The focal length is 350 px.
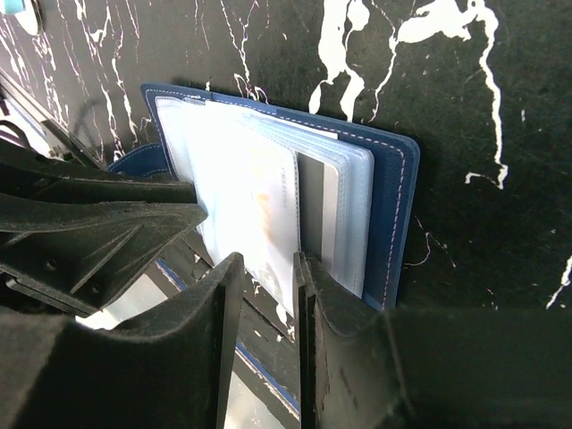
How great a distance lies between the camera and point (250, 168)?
0.494 ft

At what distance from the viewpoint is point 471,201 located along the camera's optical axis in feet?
0.339

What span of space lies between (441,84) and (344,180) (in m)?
0.041

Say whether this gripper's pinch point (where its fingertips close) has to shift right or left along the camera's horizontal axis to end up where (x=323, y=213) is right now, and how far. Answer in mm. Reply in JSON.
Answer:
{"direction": "right", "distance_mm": 22}

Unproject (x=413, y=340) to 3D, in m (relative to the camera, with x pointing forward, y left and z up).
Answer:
(0.033, -0.012, -0.012)

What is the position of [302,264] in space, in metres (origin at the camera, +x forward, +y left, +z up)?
(0.125, -0.006, -0.016)

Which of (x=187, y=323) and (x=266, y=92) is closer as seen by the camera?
(x=187, y=323)

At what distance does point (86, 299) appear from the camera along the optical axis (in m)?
0.184

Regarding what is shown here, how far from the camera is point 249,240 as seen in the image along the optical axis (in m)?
0.182

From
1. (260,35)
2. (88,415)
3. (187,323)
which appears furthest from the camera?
(260,35)

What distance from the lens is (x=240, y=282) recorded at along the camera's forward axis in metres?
0.139

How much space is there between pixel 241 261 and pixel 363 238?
0.157 ft

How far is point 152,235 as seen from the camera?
19.4cm

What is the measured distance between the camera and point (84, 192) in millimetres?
182

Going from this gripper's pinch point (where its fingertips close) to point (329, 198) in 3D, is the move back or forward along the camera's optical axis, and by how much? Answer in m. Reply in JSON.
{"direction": "back", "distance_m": 0.023}

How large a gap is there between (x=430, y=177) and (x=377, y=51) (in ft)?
0.135

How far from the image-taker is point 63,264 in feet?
0.580

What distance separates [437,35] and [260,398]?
1.024 ft

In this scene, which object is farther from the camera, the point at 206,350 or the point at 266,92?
the point at 266,92

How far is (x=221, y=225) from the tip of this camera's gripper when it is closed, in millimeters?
60

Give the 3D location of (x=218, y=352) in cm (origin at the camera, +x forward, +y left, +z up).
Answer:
(8.6, 1.7, -3.3)

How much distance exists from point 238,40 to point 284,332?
168 millimetres

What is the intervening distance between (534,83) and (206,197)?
0.156m

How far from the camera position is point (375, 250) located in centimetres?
13.2

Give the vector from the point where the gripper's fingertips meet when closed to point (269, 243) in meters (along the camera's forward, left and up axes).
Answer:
(0.018, 0.000, 0.005)

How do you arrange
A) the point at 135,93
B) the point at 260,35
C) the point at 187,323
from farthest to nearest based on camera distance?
the point at 135,93 > the point at 260,35 > the point at 187,323

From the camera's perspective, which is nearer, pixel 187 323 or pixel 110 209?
pixel 187 323
